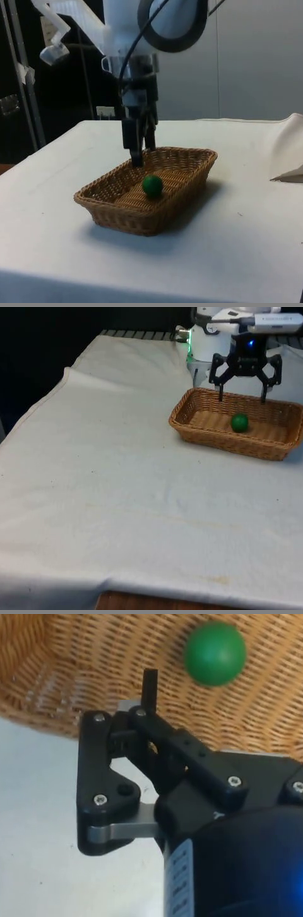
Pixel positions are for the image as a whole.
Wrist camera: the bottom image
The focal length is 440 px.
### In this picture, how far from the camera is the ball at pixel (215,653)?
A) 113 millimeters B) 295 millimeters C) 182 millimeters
B

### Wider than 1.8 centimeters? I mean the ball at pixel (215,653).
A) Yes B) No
A

